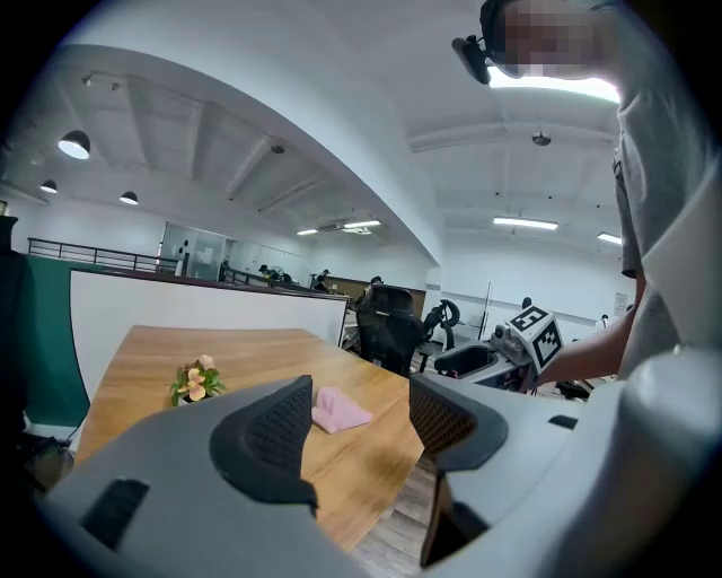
Q1. distance from camera to the surface at (434,228) in meters?
A1. 3.5

Q2. How far away does the surface at (340,172) sit from the point where this was shot in meters?
A2. 1.4

Q3. What is the depth value of the surface at (404,356) in meters?
A3. 1.1

Q4. Depth estimate for the surface at (348,287), please. Answer in meters.
A4. 5.4

Q5. Report the depth value at the surface at (361,136). Answer in meters.
A5. 1.4

Q6. Calculate the distance from the surface at (434,228) to the surface at (340,172). Answer in meters.
A6. 2.8

